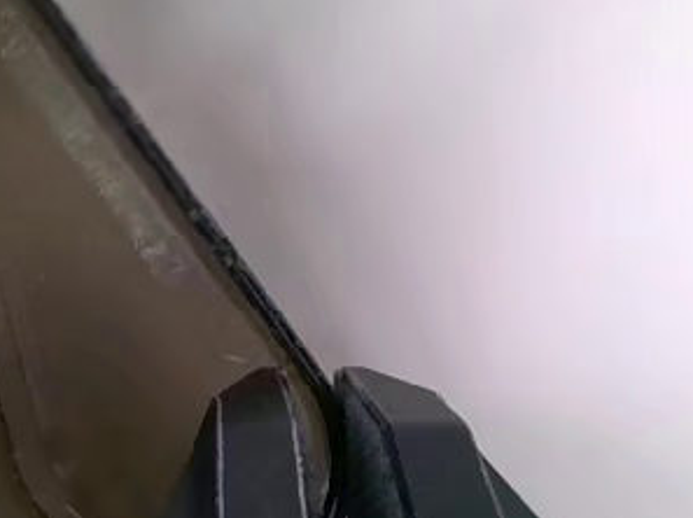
| nearer of pixel [66, 432] and pixel [516, 208] | pixel [66, 432] |
| camera depth of pixel [397, 337] (millimetres) | 114 |
| estimated depth of pixel [192, 8] (millimetres) | 124 |
| pixel [397, 337] to pixel [192, 8] dist (millimetres) | 51 |
| more distant: pixel [449, 269] or pixel [495, 500] | pixel [449, 269] |
| pixel [229, 106] distance to camera (millimetres) | 118 |
| pixel [449, 269] ↔ pixel [495, 500] distance (millimetres) | 51 |
